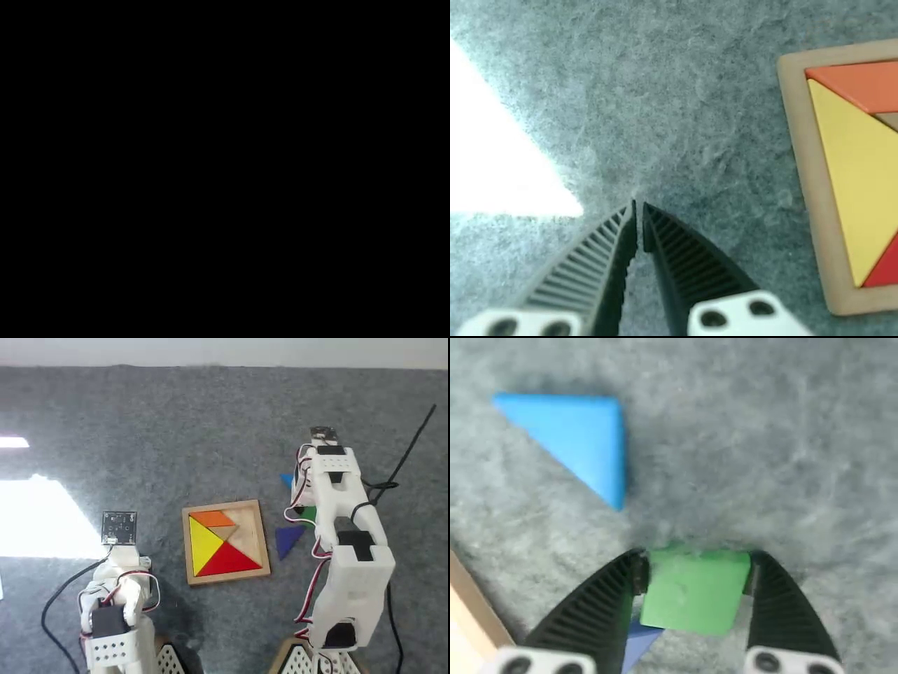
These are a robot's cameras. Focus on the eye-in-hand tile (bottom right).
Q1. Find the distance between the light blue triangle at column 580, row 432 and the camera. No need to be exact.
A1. Approximately 9 cm

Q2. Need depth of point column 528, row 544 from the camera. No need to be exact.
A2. Approximately 13 cm

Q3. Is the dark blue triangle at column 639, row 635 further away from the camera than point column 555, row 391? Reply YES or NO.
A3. YES

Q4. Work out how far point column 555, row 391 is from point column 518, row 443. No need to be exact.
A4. Approximately 2 cm

